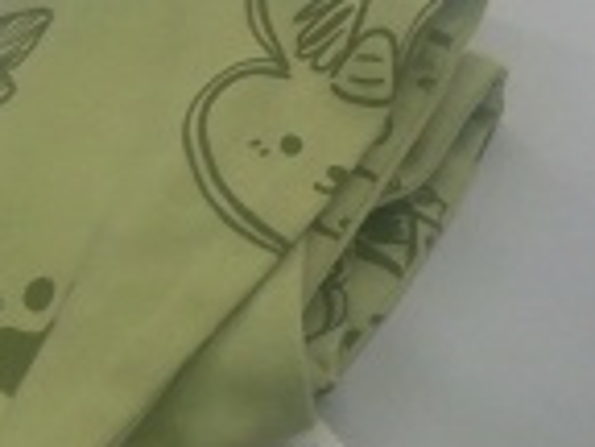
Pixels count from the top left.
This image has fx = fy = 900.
Which is farther away in this picture, pixel (522, 55) or pixel (47, 221)?
A) pixel (522, 55) B) pixel (47, 221)
Answer: A)
Camera distance of pixel (386, 221)?
A) 180.9 cm B) 89.7 cm C) 22.1 cm D) 44.5 cm
Answer: C)
Quick one: depth of pixel (237, 283)?
A) 10.0 cm B) 17.4 cm C) 53.0 cm D) 30.4 cm
Answer: B)
Can you see whether pixel (208, 308) or pixel (456, 403) is farther from the camera?
A) pixel (208, 308) B) pixel (456, 403)
Answer: B)
What's the distance to pixel (320, 254) from the camera position?
A) 34.3 cm B) 5.7 cm C) 10.4 cm D) 18.9 cm
Answer: D)
